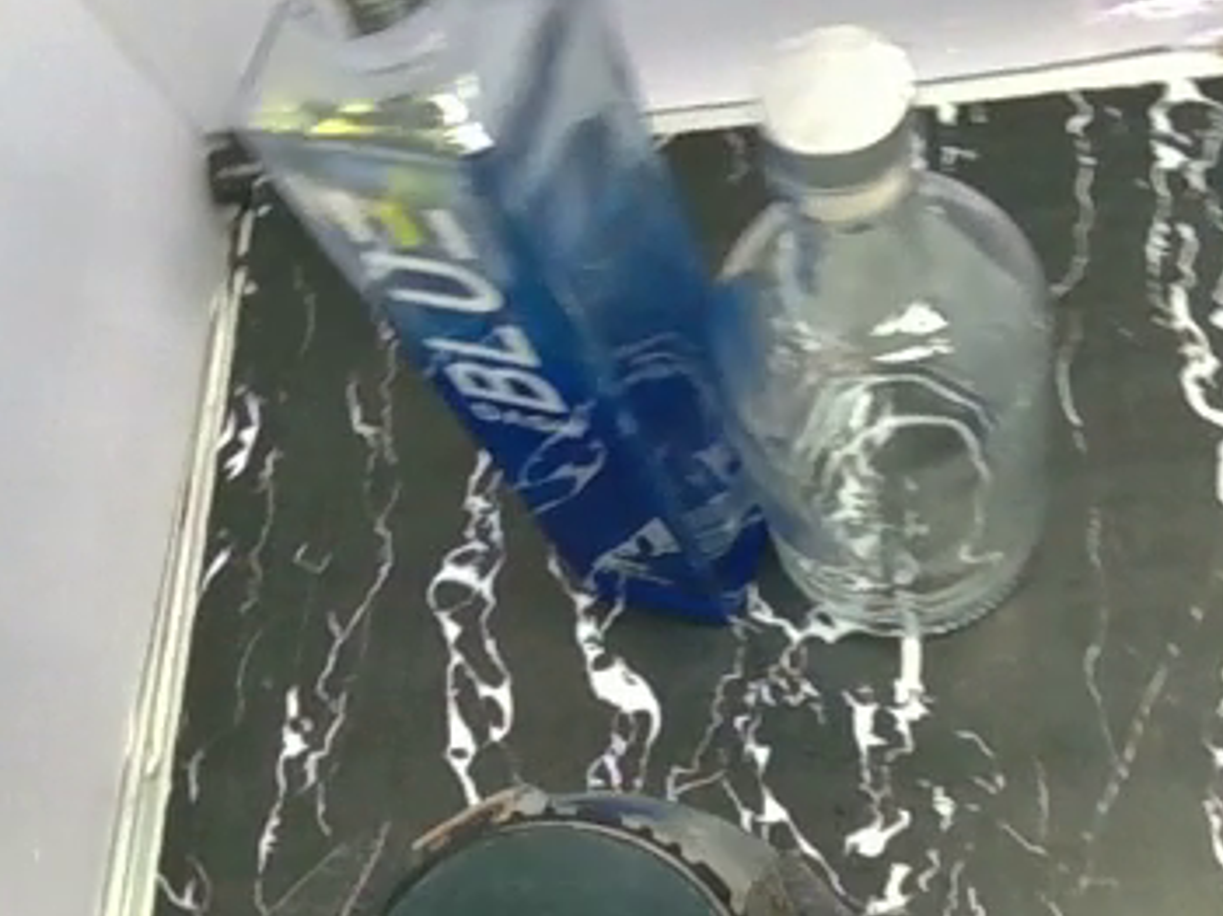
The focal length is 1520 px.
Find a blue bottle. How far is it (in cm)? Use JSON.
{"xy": [435, 106], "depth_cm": 28.8}
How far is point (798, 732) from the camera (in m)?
0.52
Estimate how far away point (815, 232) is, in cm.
34.8
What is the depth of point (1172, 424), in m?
0.52
